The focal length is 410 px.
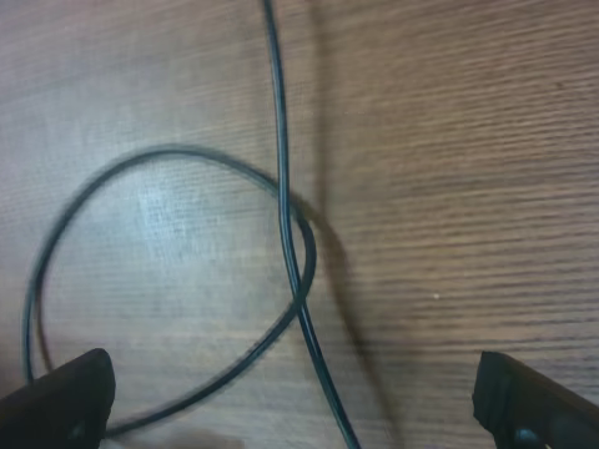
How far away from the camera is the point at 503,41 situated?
0.390 feet

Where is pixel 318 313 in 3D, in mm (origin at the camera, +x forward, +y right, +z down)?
(135, 6, 30)

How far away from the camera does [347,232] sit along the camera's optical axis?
0.132 meters

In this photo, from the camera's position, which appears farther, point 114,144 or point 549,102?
point 114,144

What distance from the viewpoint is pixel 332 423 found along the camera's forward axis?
0.134 m

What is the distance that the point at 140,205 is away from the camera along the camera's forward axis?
0.507 feet

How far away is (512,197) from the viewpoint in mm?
119

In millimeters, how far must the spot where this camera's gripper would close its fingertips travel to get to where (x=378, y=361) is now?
44

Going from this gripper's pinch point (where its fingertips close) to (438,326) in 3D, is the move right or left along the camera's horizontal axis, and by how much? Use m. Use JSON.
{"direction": "right", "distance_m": 0.043}

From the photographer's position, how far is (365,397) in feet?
0.428

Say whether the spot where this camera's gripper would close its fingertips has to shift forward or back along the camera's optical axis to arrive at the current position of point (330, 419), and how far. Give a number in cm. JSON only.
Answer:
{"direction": "forward", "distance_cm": 3.9}

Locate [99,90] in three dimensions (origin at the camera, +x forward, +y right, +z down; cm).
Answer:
(16.0, -8.0, -5.3)

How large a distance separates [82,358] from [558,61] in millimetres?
144

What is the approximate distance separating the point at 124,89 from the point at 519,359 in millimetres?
166

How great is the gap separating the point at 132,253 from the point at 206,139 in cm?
5.3

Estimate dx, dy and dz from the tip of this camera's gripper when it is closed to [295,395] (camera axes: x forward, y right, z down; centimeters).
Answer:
(4.2, -0.2, 2.4)

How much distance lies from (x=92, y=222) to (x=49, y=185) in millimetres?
27

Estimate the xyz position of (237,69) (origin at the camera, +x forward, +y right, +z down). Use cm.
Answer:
(14.3, -2.2, -5.5)

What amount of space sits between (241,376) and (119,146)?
0.323 ft

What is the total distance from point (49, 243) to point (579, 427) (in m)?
0.182

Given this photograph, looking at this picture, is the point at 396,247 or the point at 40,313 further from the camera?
the point at 40,313

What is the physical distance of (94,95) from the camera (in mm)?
161

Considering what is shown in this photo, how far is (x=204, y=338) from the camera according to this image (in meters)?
0.147

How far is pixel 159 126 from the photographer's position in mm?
152

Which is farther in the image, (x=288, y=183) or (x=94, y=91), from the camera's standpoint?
(x=94, y=91)

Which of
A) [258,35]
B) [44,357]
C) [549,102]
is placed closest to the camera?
[549,102]

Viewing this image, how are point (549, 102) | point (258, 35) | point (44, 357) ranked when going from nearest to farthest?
point (549, 102) → point (258, 35) → point (44, 357)
